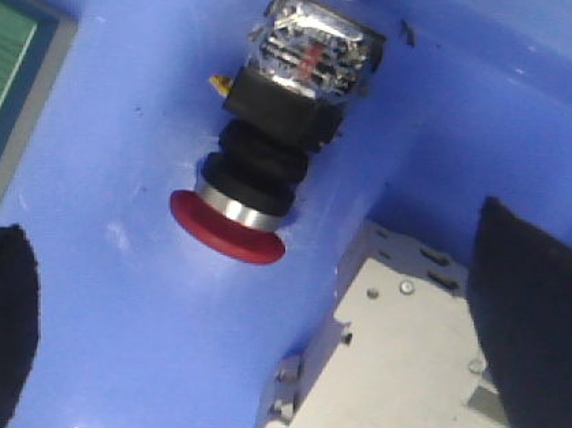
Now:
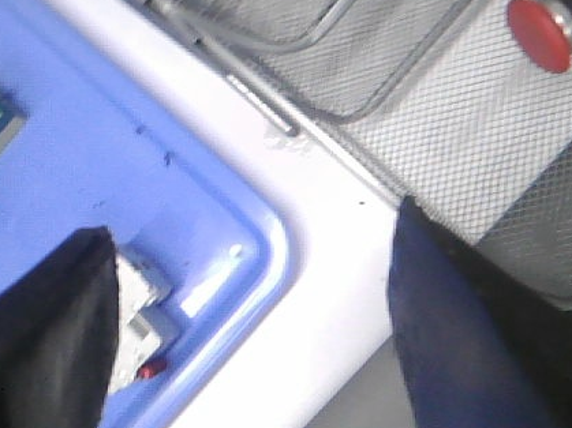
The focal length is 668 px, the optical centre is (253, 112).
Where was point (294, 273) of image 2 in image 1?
out of view
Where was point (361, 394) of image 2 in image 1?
out of view
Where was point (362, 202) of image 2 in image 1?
out of view
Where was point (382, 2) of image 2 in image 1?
out of view
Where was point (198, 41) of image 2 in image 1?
out of view
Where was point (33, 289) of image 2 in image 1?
on the gripper
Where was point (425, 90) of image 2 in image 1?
out of view
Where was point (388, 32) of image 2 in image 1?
out of view
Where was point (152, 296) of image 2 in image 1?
hidden
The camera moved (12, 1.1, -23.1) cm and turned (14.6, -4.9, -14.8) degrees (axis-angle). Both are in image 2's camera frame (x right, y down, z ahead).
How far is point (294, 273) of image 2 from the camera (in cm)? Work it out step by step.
Match in image 1: out of view, so can't triangulate
Depth ~ 40.8 cm
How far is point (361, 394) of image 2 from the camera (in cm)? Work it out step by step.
Match in image 1: out of view, so can't triangulate
Depth ~ 38.8 cm
